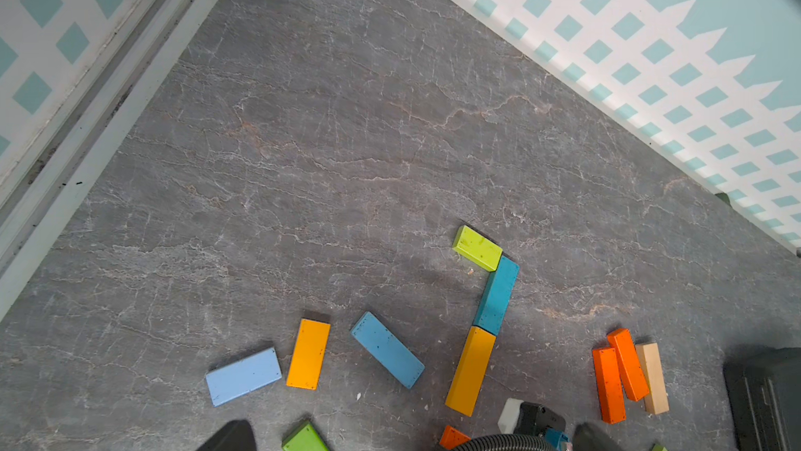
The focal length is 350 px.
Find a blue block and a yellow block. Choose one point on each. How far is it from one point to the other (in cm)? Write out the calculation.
Blue block: pixel (376, 338), depth ≈ 36.8 cm
Yellow block: pixel (473, 364), depth ≈ 40.4 cm
Offset in the image plane ≈ 11.5 cm
Depth offset = 40.4 - 36.8 = 3.6 cm
Straight-line distance = √(offset in the image plane² + depth offset²) = √(11.5² + 3.6²) = 12.1 cm
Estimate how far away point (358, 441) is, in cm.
35.9
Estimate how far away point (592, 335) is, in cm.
48.9
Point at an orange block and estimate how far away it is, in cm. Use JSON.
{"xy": [632, 377], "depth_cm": 48.2}
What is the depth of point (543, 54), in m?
0.575
